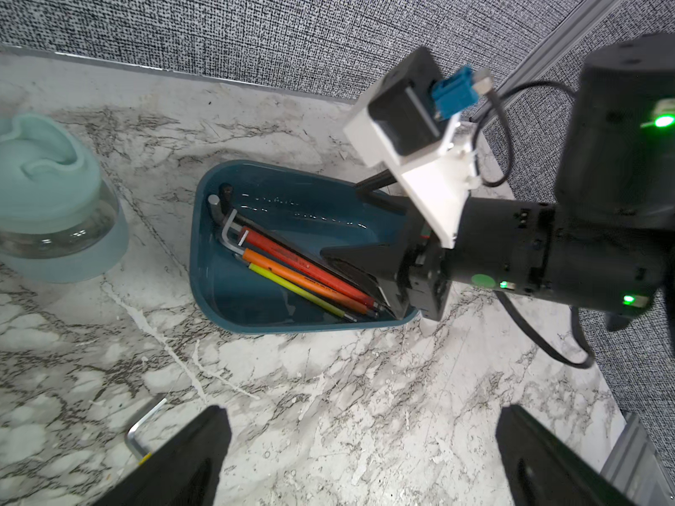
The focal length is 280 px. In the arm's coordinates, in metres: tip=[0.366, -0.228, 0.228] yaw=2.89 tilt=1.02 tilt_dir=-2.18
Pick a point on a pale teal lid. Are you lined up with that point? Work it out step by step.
Pale teal lid: at (21, 173)
Spot straight below the gripper: (244, 411)
Offset right in the picture ≈ -0.158 m
Offset up in the picture ≈ 0.115 m
Picture right, in the arm's axes = (cos(yaw), sin(yaw)) = (cos(2.89), sin(2.89)) = (-0.969, 0.249)
Picture up, in the arm's axes = (-sin(yaw), cos(yaw)) = (-0.249, -0.969)
Move = offset right × picture right + offset up × picture up = -0.158 × (-0.969, 0.249) + 0.115 × (-0.249, -0.969) = (0.124, -0.151) m
Goal = tip + move = (0.366, -0.228) + (0.124, -0.151) = (0.490, -0.379) m
Distance to move = √(0.124² + (-0.151)²) = 0.195 m
Lined up (within 0.02 m)? 0.195 ≥ 0.02, so no
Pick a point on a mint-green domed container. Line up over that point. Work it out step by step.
Mint-green domed container: at (38, 206)
Spot straight below the gripper: (244, 411)
Offset right in the picture ≈ -0.147 m
Offset up in the picture ≈ 0.102 m
Picture right, in the arm's axes = (cos(yaw), sin(yaw)) = (cos(2.89), sin(2.89)) = (-0.969, 0.249)
Picture up, in the arm's axes = (-sin(yaw), cos(yaw)) = (-0.249, -0.969)
Move = offset right × picture right + offset up × picture up = -0.147 × (-0.969, 0.249) + 0.102 × (-0.249, -0.969) = (0.117, -0.135) m
Goal = tip + move = (0.366, -0.228) + (0.117, -0.135) = (0.483, -0.363) m
Distance to move = √(0.117² + (-0.135)²) = 0.179 m
Lined up to begin with (within 0.02 m)? 0.179 ≥ 0.02, so no
